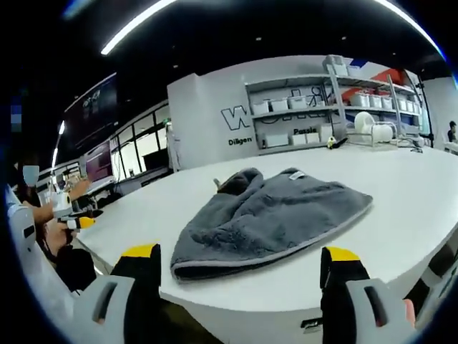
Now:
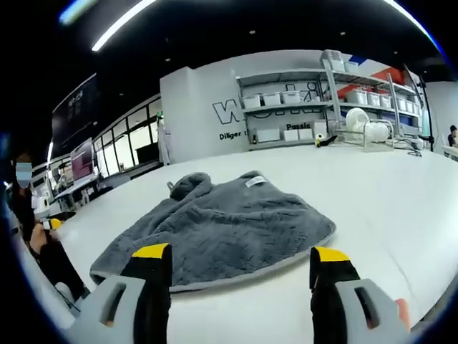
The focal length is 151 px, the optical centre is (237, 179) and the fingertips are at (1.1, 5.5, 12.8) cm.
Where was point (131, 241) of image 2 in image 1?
[209, 229]
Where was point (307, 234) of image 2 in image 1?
[355, 205]
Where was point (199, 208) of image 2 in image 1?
[269, 194]
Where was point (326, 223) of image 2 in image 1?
[364, 197]
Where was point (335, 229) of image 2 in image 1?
[372, 200]
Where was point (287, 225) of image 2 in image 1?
[342, 199]
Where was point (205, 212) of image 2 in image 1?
[275, 197]
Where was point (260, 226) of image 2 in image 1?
[324, 202]
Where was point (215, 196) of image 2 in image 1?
[275, 186]
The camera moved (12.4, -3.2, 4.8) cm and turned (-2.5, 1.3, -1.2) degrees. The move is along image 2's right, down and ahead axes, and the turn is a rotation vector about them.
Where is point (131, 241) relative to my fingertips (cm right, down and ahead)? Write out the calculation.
Same point in image 1: (209, 229)
Lens distortion: too large to triangulate
Depth ≈ 20.1 cm
Right of the camera ≈ -18.7 cm
Down from the camera ≈ 11.0 cm
Offset = (right, down, depth) - fingertips = (-18.7, 11.0, 20.1) - (1.1, 5.5, 12.8) = (-19.8, 5.5, 7.3) cm
Would closing now pinch that exact spot? no
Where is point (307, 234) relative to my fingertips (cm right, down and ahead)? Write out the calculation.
Same point in image 1: (355, 205)
Lens distortion: too large to triangulate
Depth ≈ 16.5 cm
Right of the camera ≈ 8.7 cm
Down from the camera ≈ 6.9 cm
Offset = (right, down, depth) - fingertips = (8.7, 6.9, 16.5) - (1.1, 5.5, 12.8) = (7.6, 1.4, 3.7) cm
Would closing now pinch that exact spot? no
